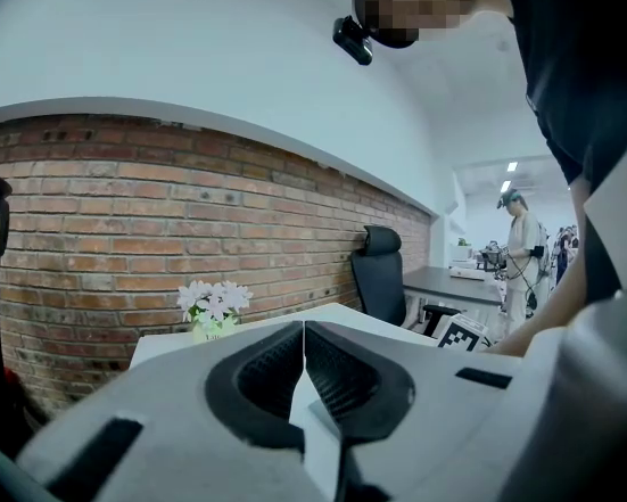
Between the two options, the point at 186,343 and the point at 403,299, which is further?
the point at 403,299

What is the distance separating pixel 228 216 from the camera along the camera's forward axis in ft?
1.837

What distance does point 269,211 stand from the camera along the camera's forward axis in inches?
26.11

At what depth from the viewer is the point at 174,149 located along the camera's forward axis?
41.1 cm

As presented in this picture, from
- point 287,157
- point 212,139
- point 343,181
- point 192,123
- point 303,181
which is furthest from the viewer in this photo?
point 343,181

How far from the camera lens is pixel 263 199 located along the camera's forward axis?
64.2 centimetres

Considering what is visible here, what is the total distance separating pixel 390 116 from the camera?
42.01 inches

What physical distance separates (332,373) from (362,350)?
0.075ft

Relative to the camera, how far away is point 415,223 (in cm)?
177.9

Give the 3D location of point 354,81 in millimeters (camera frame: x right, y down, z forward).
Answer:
(274, -1040, 770)

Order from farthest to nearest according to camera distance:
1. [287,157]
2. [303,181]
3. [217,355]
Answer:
[303,181] > [287,157] > [217,355]

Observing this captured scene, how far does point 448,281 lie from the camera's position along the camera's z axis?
1271 mm

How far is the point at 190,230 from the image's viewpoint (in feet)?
1.582

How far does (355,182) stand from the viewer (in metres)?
1.017

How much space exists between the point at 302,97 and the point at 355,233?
30.57 inches

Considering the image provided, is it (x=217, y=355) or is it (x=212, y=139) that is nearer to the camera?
(x=217, y=355)

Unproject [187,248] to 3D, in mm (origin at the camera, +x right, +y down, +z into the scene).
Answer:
(-412, -2, 480)

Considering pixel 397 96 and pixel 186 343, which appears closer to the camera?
pixel 186 343

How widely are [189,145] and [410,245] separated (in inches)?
75.67

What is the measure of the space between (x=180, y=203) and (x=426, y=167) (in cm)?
222.4

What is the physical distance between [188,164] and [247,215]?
28.0cm

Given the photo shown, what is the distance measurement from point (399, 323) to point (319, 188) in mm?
987

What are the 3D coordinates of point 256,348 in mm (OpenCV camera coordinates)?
(-27, 49, 77)
